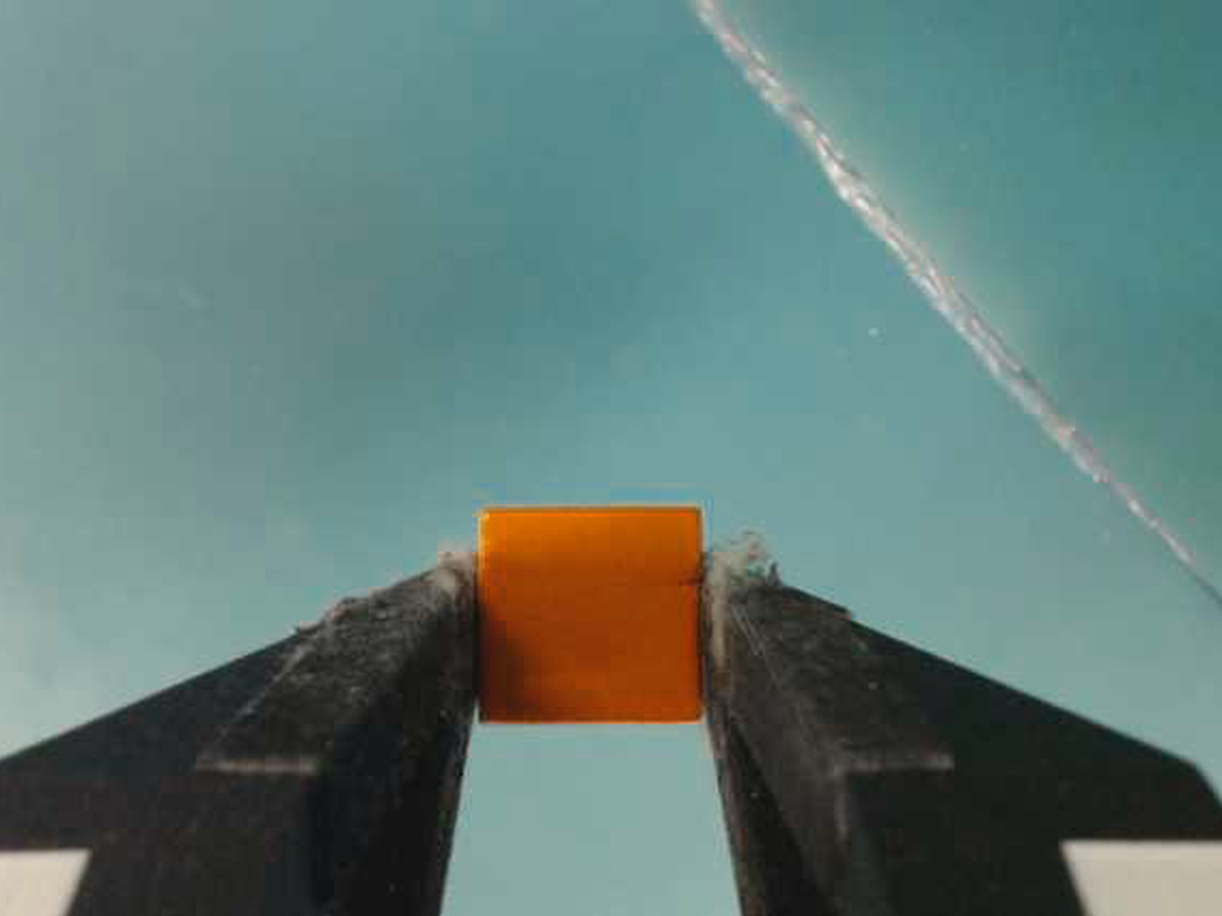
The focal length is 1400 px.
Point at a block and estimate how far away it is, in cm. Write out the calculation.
Pixel: (589, 591)
Edge pixels: (479, 614), (697, 614)
Apparent size = 697 - 479 = 218 px
True size ≈ 2.2 cm
Depth = focal length × true size / apparent size = 1400 × 2.2 / 218 = 14.1 cm
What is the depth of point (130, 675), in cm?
29.2
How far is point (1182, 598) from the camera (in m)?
0.282
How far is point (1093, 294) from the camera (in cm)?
28.0
